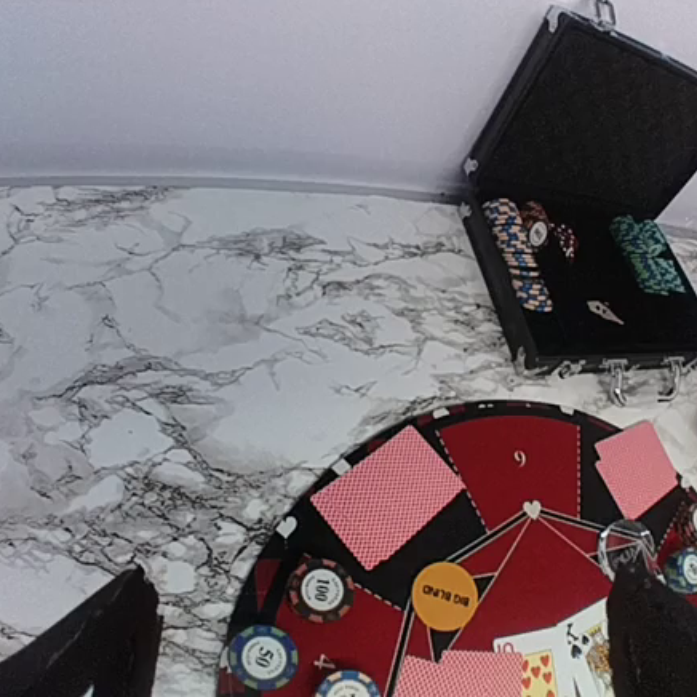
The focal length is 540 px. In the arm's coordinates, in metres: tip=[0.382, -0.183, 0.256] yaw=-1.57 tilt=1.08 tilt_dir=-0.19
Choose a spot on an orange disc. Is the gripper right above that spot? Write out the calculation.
Orange disc: at (446, 593)
Going straight down, the gripper lands at: (253, 636)
Gap right in the image ≈ 0.129 m
Gap up in the image ≈ 0.032 m
Image right, in the arm's axes = (cos(yaw), sin(yaw)) = (cos(-1.57), sin(-1.57)) = (0.001, -1.000)
Image up, in the arm's axes = (-sin(yaw), cos(yaw)) = (1.000, 0.001)
Move = gap right × image right + gap up × image up = 0.129 × (0.001, -1.000) + 0.032 × (1.000, 0.001) = (0.032, -0.129) m
Target = tip + move = (0.382, -0.183) + (0.032, -0.129) = (0.414, -0.312) m
Length of the move = √(0.032² + (-0.129)²) = 0.133 m
Lined up (within 0.02 m)? 0.133 ≥ 0.02, so no
